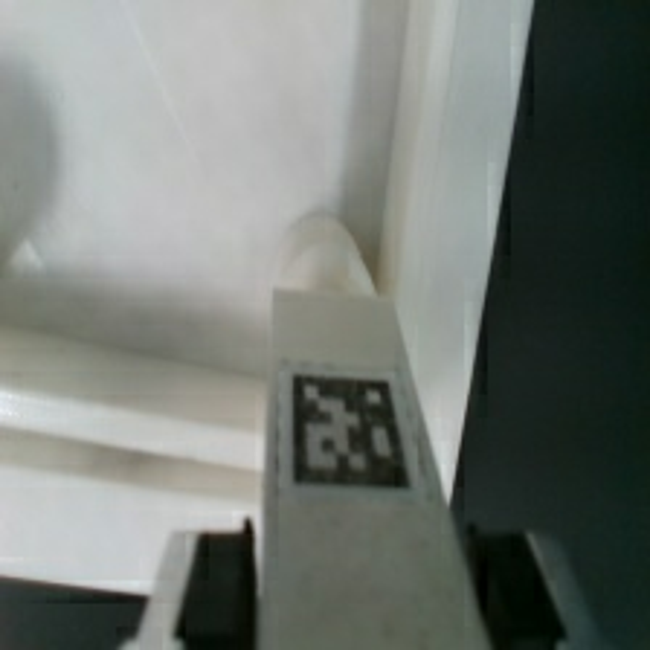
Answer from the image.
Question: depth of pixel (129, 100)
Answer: 13.4 centimetres.

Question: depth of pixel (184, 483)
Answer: 13.2 centimetres.

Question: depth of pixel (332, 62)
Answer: 14.1 centimetres.

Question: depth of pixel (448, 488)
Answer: 14.4 centimetres.

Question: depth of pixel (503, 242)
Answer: 16.2 centimetres.

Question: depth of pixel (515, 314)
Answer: 16.8 centimetres.

